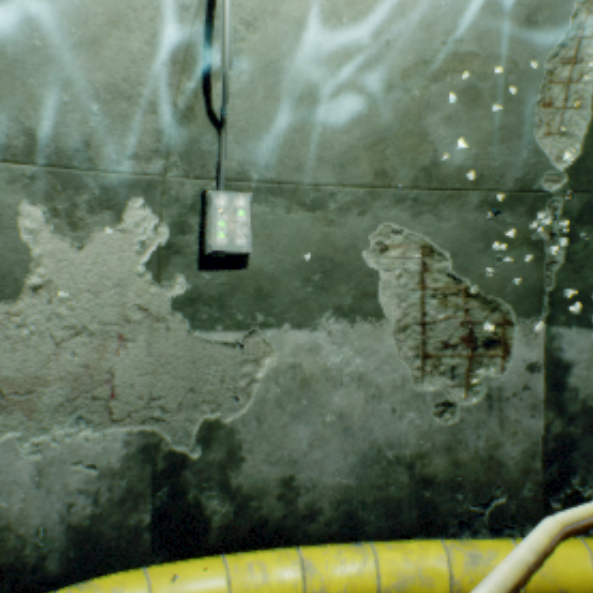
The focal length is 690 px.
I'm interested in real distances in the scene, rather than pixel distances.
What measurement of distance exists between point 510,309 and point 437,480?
51.9 inches

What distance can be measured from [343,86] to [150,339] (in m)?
1.99

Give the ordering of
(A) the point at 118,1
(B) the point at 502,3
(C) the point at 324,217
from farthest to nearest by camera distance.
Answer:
(C) the point at 324,217 → (B) the point at 502,3 → (A) the point at 118,1

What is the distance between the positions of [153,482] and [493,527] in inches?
94.6

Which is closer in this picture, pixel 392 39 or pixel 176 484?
pixel 392 39

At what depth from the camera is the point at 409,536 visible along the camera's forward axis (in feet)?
16.1

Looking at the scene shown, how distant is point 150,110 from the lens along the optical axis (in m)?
4.01

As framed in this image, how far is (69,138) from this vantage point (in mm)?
3876

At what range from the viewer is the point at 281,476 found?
470 centimetres

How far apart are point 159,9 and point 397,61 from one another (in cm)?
147

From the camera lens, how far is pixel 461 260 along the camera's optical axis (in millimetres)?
4755

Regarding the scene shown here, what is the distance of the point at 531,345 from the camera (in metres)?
4.83

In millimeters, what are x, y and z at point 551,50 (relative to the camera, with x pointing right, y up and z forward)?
(1627, 1574, 4185)

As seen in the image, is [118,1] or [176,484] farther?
[176,484]

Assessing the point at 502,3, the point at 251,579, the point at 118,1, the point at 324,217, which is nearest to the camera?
the point at 118,1

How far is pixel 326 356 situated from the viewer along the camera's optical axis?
4713 millimetres

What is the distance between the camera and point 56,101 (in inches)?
148

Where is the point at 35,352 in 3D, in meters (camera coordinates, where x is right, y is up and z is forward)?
(-1.47, -0.30, 4.00)

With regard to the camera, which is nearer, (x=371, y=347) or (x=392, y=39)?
(x=392, y=39)

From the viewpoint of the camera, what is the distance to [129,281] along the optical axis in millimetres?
4237

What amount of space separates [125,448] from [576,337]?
3160 millimetres

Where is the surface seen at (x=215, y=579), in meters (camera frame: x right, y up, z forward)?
(-0.47, -1.67, 4.23)

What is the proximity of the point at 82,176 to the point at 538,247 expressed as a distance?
306cm
